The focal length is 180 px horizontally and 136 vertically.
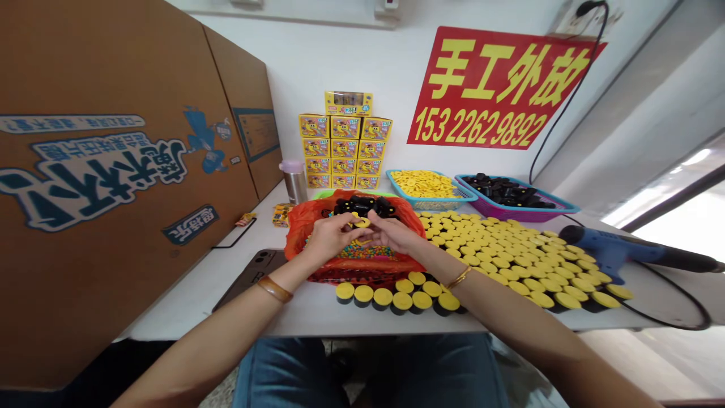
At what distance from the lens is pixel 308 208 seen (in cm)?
46.2

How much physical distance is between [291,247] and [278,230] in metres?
0.195

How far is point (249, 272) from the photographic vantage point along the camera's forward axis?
0.360 meters

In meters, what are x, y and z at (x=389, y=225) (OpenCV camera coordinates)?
(0.057, 0.047, 0.318)

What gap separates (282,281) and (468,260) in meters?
0.376

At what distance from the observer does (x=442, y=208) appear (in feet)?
2.154

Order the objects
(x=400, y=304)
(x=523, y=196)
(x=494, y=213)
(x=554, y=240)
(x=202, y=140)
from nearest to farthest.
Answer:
1. (x=400, y=304)
2. (x=202, y=140)
3. (x=554, y=240)
4. (x=494, y=213)
5. (x=523, y=196)

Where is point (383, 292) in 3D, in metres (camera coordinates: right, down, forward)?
(0.045, 0.200, 0.306)

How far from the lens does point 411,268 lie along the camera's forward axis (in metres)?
0.312

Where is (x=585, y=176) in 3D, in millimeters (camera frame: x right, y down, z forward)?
(996, -165, 783)

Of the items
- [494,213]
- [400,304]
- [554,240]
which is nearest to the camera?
[400,304]

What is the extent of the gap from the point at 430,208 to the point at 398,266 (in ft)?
1.331

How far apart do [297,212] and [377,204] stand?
239 mm

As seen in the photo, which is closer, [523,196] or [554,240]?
[554,240]

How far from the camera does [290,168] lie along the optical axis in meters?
0.552

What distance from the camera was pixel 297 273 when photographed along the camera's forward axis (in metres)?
0.258

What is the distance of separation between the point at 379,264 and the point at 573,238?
1.939 feet

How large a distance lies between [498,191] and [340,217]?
0.714 metres

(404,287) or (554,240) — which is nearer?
(404,287)

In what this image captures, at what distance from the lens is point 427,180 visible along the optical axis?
73.0cm

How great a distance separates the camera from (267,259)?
40.0cm

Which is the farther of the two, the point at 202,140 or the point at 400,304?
the point at 202,140

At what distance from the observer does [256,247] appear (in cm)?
44.3
